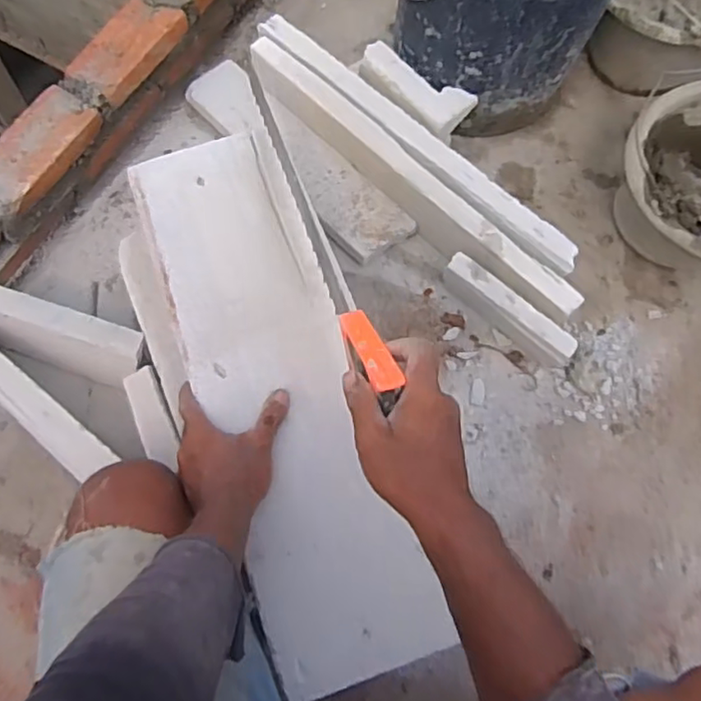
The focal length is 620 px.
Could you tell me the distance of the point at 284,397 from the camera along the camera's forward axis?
63.9 centimetres

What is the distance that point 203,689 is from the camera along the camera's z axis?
15.43 inches

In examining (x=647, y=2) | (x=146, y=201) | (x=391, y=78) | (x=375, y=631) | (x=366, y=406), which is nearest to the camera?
(x=366, y=406)

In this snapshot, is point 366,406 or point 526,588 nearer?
point 526,588

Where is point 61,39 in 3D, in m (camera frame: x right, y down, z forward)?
(-0.711, -0.765, 1.371)

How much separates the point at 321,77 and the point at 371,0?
258mm

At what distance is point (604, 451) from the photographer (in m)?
0.873

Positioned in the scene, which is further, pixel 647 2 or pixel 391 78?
pixel 647 2

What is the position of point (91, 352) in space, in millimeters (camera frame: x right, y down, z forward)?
(-320, 2, 727)

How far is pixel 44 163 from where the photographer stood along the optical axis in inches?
30.19

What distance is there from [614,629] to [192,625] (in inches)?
22.82

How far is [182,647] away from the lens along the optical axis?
39.2 cm

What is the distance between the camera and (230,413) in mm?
644

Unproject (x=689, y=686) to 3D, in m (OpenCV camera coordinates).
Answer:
(0.275, 0.275, 0.598)

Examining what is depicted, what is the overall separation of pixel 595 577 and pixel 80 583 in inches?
23.70

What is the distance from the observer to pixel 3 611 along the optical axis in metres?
0.744

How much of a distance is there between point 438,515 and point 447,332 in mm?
473

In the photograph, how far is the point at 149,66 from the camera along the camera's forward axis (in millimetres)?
851

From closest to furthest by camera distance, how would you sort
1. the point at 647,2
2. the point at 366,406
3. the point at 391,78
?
the point at 366,406
the point at 391,78
the point at 647,2

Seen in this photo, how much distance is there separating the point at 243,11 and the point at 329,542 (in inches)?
34.08

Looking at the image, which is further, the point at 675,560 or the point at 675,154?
the point at 675,154

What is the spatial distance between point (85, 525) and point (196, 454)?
0.118 m

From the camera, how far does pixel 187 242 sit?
0.695 meters
